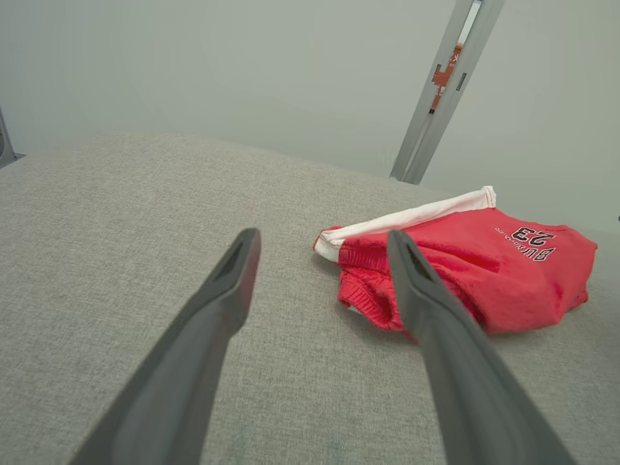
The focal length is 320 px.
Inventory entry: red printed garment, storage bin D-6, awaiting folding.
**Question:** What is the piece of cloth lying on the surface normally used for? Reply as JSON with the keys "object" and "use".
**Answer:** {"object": "red garment", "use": "being worn as clothing"}

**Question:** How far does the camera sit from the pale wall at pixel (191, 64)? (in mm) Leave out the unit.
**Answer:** 653

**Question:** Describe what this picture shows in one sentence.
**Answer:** Two dark gripper fingers reach over a grey fabric-like surface where a crumpled red garment with white trim and dark printing lies, with a pale wall and a grey metal post behind it.

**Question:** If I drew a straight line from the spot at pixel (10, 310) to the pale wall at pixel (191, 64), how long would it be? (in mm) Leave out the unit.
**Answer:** 621

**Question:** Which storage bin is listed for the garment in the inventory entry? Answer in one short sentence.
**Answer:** The garment is listed in storage bin D-6.

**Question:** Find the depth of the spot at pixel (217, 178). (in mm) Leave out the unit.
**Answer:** 341

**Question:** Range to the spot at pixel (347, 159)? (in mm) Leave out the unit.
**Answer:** 753

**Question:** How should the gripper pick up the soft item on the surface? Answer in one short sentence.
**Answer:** Pinch a raised fold of the fabric and lift it slowly so that it doesn't snag or slip.

